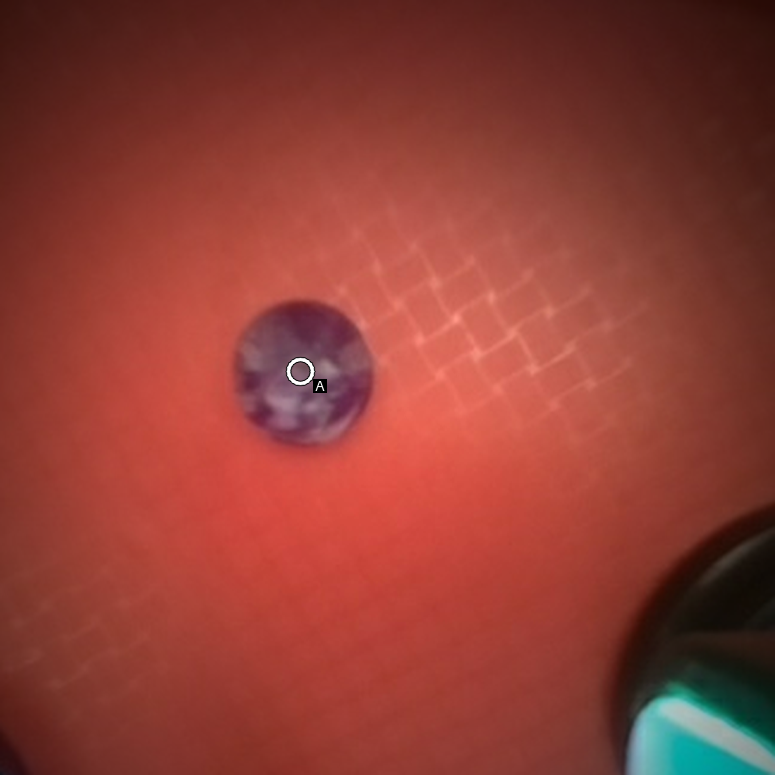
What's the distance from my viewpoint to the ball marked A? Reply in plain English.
13.5 cm, roughly.
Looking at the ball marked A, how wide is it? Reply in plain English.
Best guess: 2.4 cm.
